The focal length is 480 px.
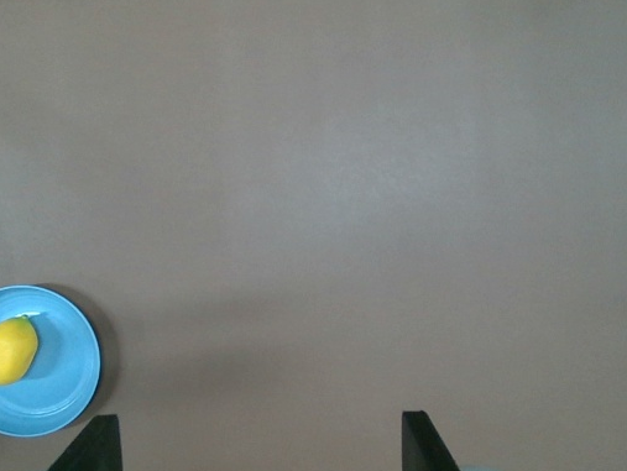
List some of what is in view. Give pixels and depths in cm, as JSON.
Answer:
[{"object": "lemon", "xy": [6, 352], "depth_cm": 56.3}]

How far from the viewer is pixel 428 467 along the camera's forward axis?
12.0cm

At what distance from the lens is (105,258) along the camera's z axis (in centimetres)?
62.1

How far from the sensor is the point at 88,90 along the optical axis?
0.615 meters

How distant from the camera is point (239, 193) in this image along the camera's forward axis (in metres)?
0.625

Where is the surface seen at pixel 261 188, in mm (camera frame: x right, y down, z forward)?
(-68, -61, 626)

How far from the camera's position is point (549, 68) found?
2.084 feet

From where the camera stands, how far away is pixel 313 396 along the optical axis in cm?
63.5

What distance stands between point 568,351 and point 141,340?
1.867 feet

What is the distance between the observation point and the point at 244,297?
0.629 m

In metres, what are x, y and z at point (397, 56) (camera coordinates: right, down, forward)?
(0.109, -0.232, 0.628)

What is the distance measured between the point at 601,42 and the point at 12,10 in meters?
0.768

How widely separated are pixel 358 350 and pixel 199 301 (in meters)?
0.220

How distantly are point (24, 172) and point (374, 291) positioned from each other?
488mm

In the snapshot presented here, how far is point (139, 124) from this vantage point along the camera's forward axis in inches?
24.37
